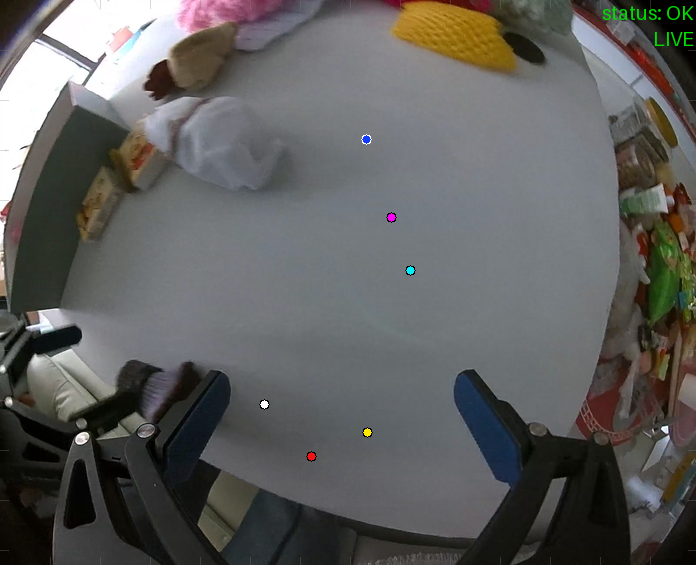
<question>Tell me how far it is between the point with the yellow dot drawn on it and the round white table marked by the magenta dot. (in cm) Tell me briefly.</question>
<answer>Roughly 14.5 centimetres.</answer>
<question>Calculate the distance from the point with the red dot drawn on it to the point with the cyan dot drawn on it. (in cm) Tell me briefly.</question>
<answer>15.2 centimetres or so.</answer>
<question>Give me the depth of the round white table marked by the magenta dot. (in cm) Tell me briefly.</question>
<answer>Its depth is about 16.1 centimetres.</answer>
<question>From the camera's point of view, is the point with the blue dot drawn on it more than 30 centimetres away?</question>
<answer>No</answer>
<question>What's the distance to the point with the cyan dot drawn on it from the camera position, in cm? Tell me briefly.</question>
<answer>Maybe 16.1 centimetres.</answer>
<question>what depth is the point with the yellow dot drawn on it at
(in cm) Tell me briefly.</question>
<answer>The depth is 16.8 centimetres.</answer>
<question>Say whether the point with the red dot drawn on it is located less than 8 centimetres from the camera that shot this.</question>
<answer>No</answer>
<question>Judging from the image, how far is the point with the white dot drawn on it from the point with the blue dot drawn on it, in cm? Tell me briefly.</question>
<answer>Estimated: 20.1 centimetres.</answer>
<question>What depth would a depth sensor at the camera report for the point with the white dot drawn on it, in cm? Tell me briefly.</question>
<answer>Maybe 17.7 centimetres.</answer>
